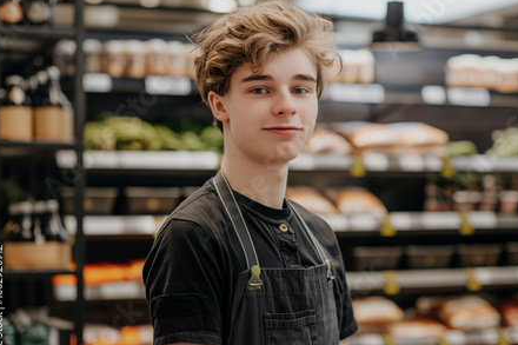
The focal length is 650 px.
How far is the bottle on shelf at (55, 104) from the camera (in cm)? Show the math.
Opposite edges: (52, 65), (54, 142)
Physical size: about 36.9 cm
Size in pixels = sqrt((54 - 52)^2 + (142 - 65)^2) = 77 px
Depth = focal length * physical size / size in pixels = 650 * 36.9 / 77 = 311.5 cm
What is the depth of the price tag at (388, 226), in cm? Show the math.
Opposite edges: (387, 213), (387, 236)
Physical size: about 15.3 cm
Size in pixels = 236 - 213 = 23 px
Depth = focal length * physical size / size in pixels = 650 * 15.3 / 23 = 432.4 cm
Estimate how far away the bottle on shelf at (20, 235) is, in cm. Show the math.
Opposite edges: (18, 202), (18, 270)
Physical size: about 33.6 cm
Size in pixels = 270 - 202 = 68 px
Depth = focal length * physical size / size in pixels = 650 * 33.6 / 68 = 321.2 cm
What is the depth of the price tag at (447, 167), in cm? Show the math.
Opposite edges: (447, 156), (447, 178)
Physical size: about 14.9 cm
Size in pixels = 178 - 156 = 22 px
Depth = focal length * physical size / size in pixels = 650 * 14.9 / 22 = 440.2 cm
